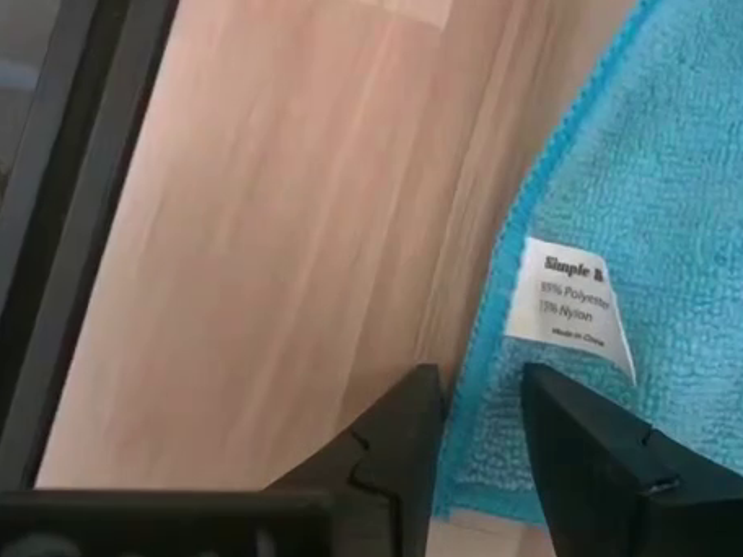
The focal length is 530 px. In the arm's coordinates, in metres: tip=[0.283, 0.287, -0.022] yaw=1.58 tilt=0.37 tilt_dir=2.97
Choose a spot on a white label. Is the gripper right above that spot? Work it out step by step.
White label: pixel (572, 305)
Spot straight below the gripper: (481, 382)
Error right in the image ≈ 0.014 m
Error up in the image ≈ 0.016 m
Image right, in the arm's axes = (cos(yaw), sin(yaw)) = (cos(1.58), sin(1.58)) = (-0.009, 1.000)
Image up, in the arm's axes = (-sin(yaw), cos(yaw)) = (-1.000, -0.009)
Move = error right × image right + error up × image up = 0.014 × (-0.009, 1.000) + 0.016 × (-1.000, -0.009) = (-0.016, 0.014) m
New position = tip + move = (0.283, 0.287) + (-0.016, 0.014) = (0.267, 0.301) m
Distance to move = √((-0.016)² + 0.014²) = 0.021 m
Lined up (within 0.02 m)? 0.021 ≥ 0.02, so no
